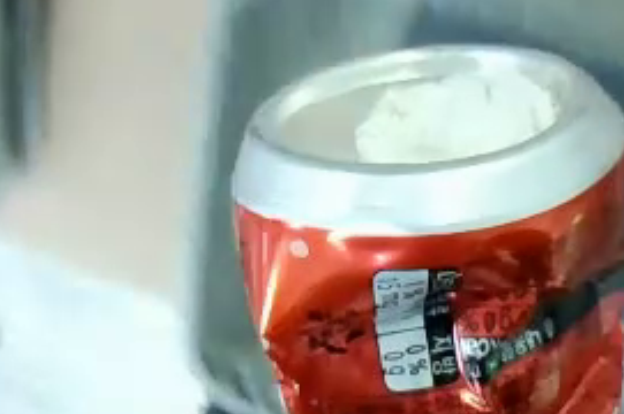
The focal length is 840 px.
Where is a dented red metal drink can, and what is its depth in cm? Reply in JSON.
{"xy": [440, 304], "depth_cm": 9.6}
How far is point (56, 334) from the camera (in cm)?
69.6
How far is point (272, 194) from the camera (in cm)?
9.9
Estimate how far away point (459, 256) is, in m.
0.093
